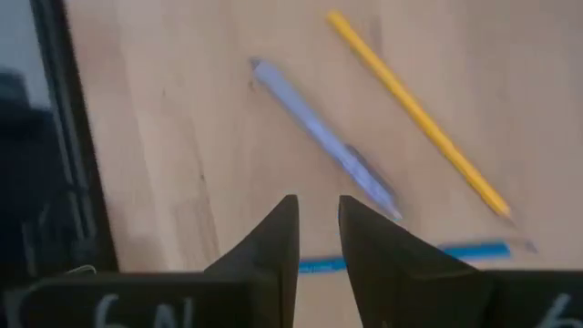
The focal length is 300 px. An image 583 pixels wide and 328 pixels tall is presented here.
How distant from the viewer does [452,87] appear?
181 mm

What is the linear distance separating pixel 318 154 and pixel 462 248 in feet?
0.35

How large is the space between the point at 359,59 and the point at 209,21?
11.2 centimetres

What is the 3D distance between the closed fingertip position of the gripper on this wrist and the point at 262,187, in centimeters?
10.2

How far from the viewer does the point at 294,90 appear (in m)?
0.20

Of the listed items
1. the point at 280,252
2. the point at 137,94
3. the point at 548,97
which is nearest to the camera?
the point at 280,252

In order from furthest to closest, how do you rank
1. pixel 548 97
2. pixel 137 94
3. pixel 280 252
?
pixel 137 94, pixel 548 97, pixel 280 252

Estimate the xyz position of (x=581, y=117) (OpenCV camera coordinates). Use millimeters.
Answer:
(166, -28, 167)

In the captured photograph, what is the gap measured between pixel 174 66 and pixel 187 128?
0.05 metres

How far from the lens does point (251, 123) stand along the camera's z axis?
0.21m

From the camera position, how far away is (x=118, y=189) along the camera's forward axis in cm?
23.2

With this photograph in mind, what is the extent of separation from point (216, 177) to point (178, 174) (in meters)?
0.03

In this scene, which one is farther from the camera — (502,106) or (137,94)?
(137,94)

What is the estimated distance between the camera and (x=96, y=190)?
0.776 ft

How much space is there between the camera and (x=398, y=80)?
18.7 cm

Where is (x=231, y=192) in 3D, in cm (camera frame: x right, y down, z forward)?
(-4.3, 2.0, 21.2)

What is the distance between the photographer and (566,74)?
0.17 metres

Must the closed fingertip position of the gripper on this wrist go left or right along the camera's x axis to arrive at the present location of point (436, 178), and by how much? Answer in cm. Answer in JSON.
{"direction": "right", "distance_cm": 8.0}

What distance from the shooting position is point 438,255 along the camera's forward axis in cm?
6.5

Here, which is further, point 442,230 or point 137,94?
point 137,94

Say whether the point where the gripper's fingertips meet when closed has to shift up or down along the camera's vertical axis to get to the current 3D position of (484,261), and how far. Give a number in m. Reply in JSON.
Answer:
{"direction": "down", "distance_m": 0.040}

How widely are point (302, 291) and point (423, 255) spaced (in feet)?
0.51

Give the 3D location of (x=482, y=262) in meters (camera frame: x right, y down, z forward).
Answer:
(0.116, 0.059, 0.178)

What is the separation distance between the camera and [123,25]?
0.23 meters

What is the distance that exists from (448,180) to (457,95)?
53 mm

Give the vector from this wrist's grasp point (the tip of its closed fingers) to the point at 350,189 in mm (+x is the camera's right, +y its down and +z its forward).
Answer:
(28, -2, 85)

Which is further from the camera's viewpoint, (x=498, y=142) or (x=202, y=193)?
(x=202, y=193)
